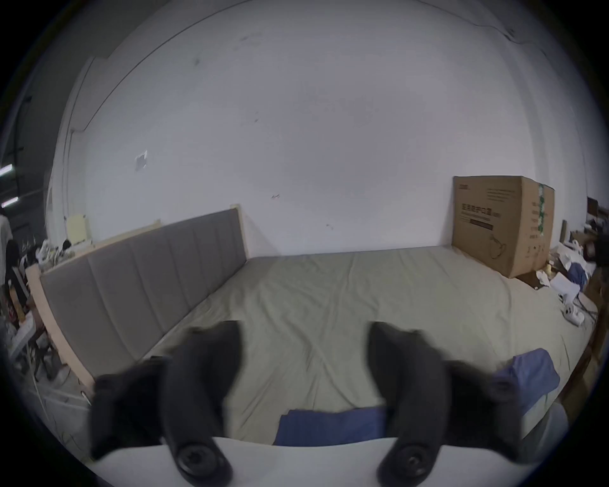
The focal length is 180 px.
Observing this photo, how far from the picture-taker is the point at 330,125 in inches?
38.01

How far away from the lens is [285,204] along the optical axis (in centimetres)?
114.4

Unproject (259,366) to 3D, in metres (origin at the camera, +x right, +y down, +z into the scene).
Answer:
(-0.111, 0.302, 0.371)

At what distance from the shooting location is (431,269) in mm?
745

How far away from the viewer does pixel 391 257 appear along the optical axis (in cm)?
95.4

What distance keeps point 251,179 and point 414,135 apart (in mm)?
1127

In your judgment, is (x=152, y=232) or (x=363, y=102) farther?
(x=363, y=102)

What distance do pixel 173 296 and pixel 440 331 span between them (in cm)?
89.3

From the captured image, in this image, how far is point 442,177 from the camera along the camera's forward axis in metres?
0.95

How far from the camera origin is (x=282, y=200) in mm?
1139

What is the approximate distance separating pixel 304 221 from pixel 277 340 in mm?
823

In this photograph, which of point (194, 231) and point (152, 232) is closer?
point (152, 232)

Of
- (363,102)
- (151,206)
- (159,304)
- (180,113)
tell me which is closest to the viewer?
(159,304)

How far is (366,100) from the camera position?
0.87 metres

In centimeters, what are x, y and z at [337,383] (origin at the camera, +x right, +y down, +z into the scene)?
(6.9, 30.1, 30.9)

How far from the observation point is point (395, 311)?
0.52 m

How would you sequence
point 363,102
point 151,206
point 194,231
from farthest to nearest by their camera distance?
point 151,206 > point 363,102 > point 194,231

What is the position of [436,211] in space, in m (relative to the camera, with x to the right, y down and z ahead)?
(0.916, -0.230, 1.028)

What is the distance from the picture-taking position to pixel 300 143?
1.02 meters

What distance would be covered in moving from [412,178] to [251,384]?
130.1 cm

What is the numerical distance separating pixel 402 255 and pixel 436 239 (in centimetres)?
39.5

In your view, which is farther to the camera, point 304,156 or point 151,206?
point 151,206

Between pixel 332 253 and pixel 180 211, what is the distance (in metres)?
1.25
